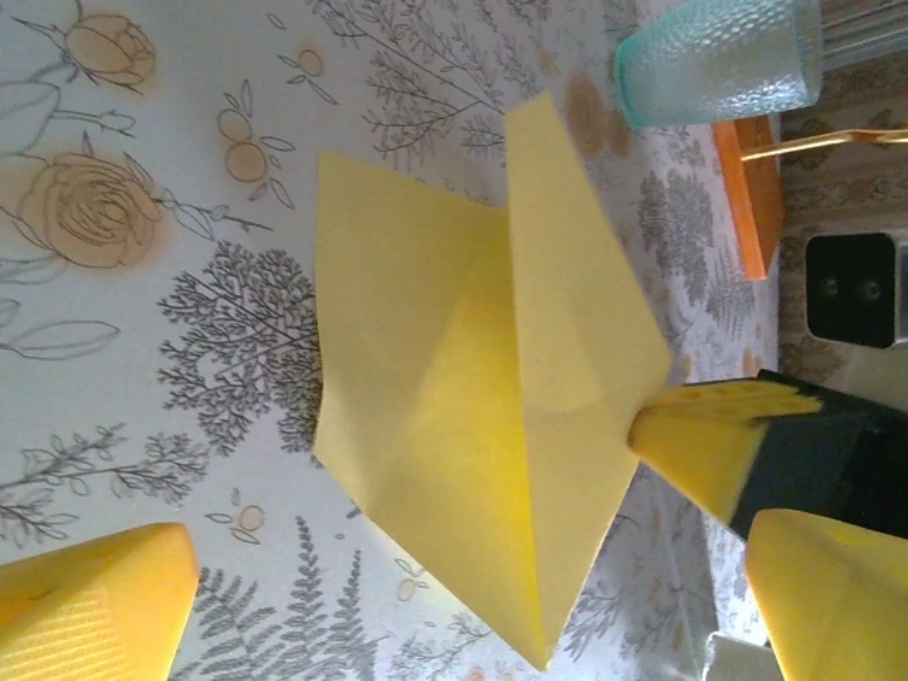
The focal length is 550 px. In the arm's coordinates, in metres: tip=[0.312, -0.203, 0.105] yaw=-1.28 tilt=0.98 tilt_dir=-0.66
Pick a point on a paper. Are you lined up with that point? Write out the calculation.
Paper: pixel (481, 369)
Going straight down, the gripper lands at: (219, 481)
Gap right in the picture ≈ 0.106 m
Gap up in the picture ≈ 0.029 m
Picture right, in the arm's axes = (cos(yaw), sin(yaw)) = (cos(-1.28), sin(-1.28)) = (0.287, -0.958)
Picture up, in the arm's axes = (-sin(yaw), cos(yaw)) = (0.958, 0.287)
Move = gap right × picture right + gap up × picture up = 0.106 × (0.287, -0.958) + 0.029 × (0.958, 0.287) = (0.058, -0.093) m
Target = tip + move = (0.312, -0.203) + (0.058, -0.093) = (0.370, -0.296) m
Distance to move = √(0.058² + (-0.093)²) = 0.110 m
Lined up (within 0.02 m)? 0.110 ≥ 0.02, so no
